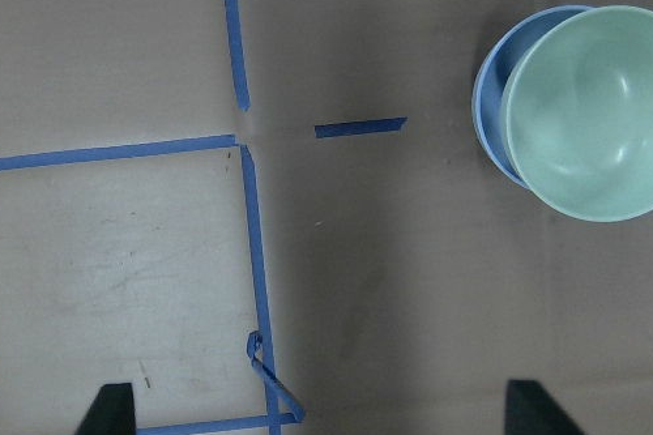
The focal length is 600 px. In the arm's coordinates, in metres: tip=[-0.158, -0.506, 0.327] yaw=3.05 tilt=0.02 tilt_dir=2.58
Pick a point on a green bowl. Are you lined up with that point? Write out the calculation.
Green bowl: pixel (596, 99)
Going straight down, the gripper lands at: (283, 194)
Gap right in the picture ≈ 0.243 m
Gap up in the picture ≈ 0.075 m
Picture right, in the arm's axes = (cos(yaw), sin(yaw)) = (cos(3.05), sin(3.05)) = (-0.996, 0.091)
Picture up, in the arm's axes = (-sin(yaw), cos(yaw)) = (-0.091, -0.996)
Move = gap right × picture right + gap up × picture up = 0.243 × (-0.996, 0.091) + 0.075 × (-0.091, -0.996) = (-0.249, -0.053) m
Goal = tip + move = (-0.158, -0.506) + (-0.249, -0.053) = (-0.407, -0.559) m
Distance to move = √((-0.249)² + (-0.053)²) = 0.255 m
Lined up (within 0.02 m)? 0.255 ≥ 0.02, so no
